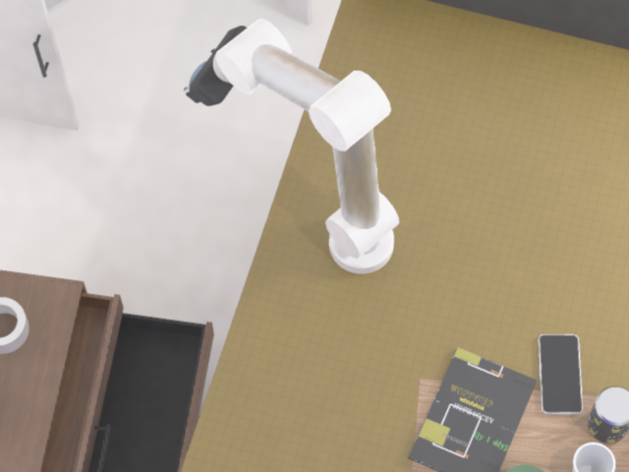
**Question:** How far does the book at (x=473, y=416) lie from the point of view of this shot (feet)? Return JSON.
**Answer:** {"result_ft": 10.1}

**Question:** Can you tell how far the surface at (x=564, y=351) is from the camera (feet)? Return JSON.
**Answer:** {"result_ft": 10.3}

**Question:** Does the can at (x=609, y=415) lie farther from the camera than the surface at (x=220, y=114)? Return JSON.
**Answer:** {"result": false}

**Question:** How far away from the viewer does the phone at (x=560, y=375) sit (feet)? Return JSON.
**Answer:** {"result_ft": 10.2}

